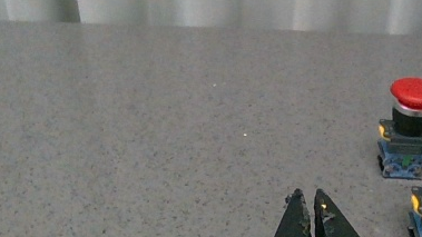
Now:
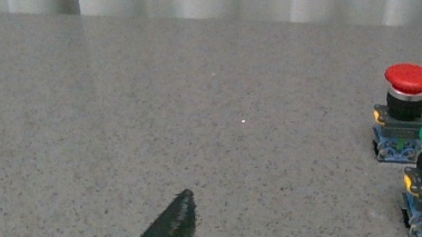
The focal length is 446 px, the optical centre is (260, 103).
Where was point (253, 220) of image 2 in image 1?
out of view
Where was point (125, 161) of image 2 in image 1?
[124, 177]
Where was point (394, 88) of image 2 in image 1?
[400, 103]
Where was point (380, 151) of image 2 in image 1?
[385, 167]
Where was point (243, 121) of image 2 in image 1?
[245, 135]
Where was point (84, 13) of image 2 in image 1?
[83, 21]
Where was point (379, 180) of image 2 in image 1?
[384, 198]
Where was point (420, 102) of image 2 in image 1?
out of view
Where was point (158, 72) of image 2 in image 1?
[158, 83]
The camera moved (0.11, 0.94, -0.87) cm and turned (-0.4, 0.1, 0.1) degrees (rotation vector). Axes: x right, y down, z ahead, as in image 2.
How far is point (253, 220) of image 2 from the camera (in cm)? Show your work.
In image 1: out of view, so can't triangulate
Estimated depth ≈ 30.6 cm
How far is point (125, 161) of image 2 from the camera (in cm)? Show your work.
In image 1: (124, 177)
Lens distortion: small
Corrected for the turn = (124, 177) rotated by (0.4, -0.1, -0.1) degrees = (123, 174)
Parallax in y = 174 - 161 = 13 px
Pixels from centre = 174 - 103 = 71 px
Depth = (focal length × move down - pixels from centre × move ahead) / parallax = (446 × 0.94 - 71 × (-0.87)) / 13 = (419.24 - (-61.77)) / 13 = 481.01 / 13 = 37.0 cm
